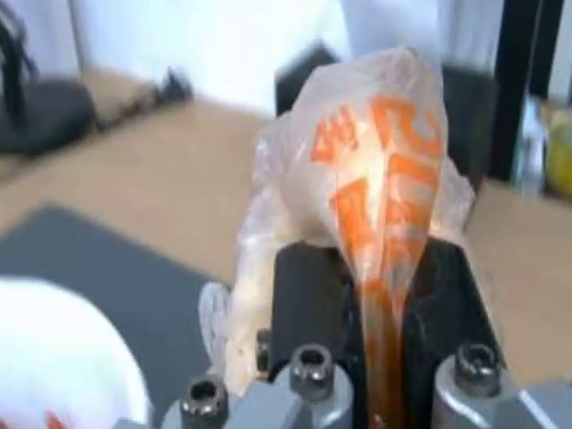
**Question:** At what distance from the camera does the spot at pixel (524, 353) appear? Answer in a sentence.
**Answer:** The range from the camera to the spot at pixel (524, 353) is 0.441m.

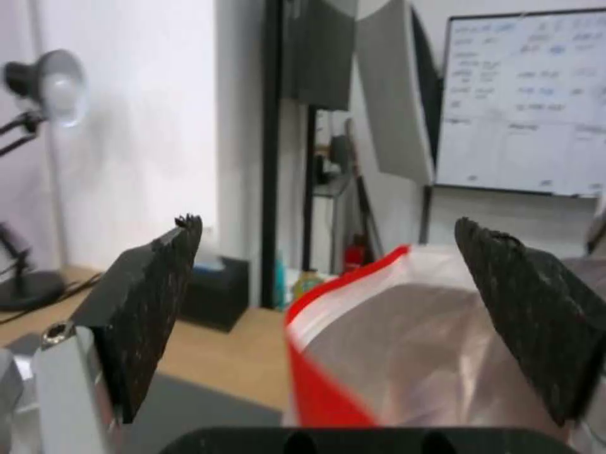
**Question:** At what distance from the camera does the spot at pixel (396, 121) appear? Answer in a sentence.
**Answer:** The range from the camera to the spot at pixel (396, 121) is 1.618m.

